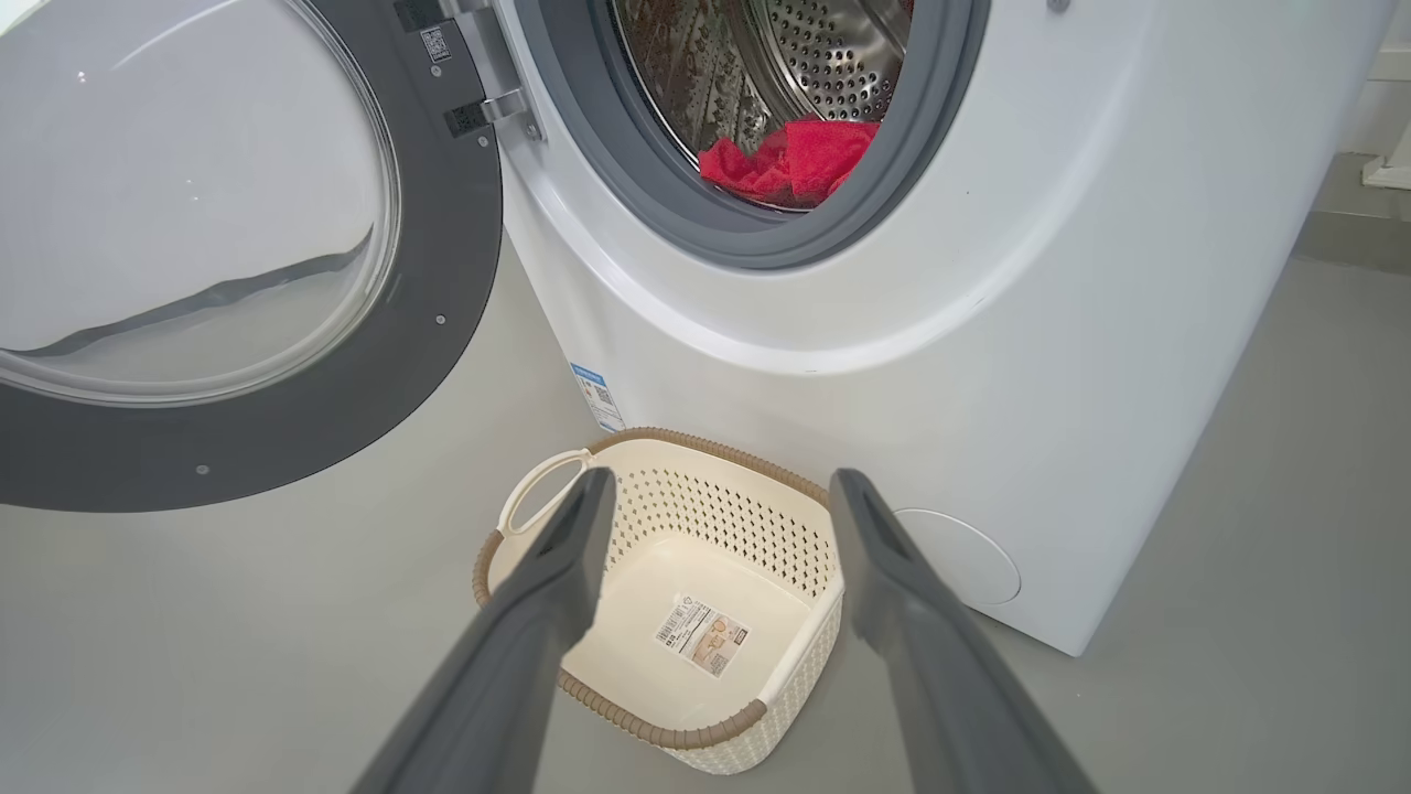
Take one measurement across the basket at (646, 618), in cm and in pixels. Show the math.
Physical span ≈ 22.1 cm
Endpoints: (599, 713), (733, 450)
Apparent span = √((733 − 599)² + (713 − 450)²) = 295 px
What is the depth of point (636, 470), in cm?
53.5
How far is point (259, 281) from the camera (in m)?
0.383
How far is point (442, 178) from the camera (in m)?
0.416
